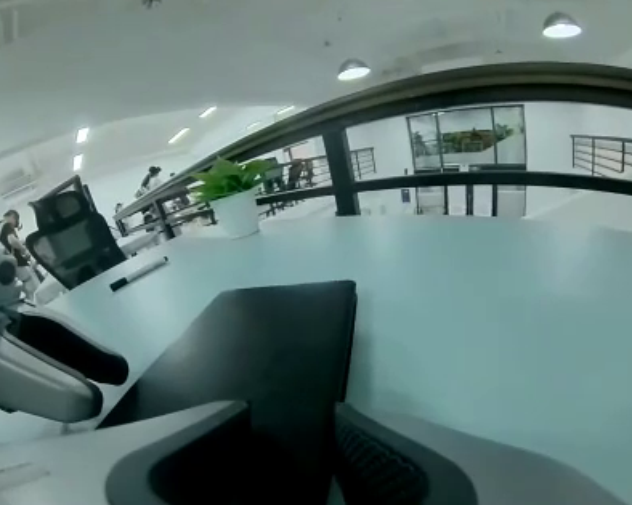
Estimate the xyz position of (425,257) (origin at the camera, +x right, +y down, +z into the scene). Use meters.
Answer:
(0.126, 0.004, 0.269)

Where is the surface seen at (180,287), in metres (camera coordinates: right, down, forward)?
(-0.209, 0.051, 0.339)

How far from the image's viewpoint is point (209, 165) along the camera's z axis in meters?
0.96

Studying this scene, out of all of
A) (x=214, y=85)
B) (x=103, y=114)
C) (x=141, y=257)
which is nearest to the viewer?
(x=141, y=257)

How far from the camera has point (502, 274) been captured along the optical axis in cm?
20.3

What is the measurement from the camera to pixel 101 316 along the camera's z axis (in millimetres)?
305

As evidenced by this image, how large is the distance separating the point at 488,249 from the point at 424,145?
24.569 ft

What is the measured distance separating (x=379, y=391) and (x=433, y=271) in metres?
0.15

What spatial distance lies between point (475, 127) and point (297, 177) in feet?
16.16

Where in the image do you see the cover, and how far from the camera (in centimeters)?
(278,343), 13.6 centimeters

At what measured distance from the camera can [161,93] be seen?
2822mm

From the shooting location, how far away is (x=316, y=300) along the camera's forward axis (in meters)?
0.17

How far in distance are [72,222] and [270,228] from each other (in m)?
1.19

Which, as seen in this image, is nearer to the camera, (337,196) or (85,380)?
(85,380)

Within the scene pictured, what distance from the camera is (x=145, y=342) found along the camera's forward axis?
0.701ft

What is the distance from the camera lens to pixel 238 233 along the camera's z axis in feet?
1.78

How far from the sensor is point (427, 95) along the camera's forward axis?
47.8 centimetres

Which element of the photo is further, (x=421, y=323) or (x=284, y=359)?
(x=421, y=323)
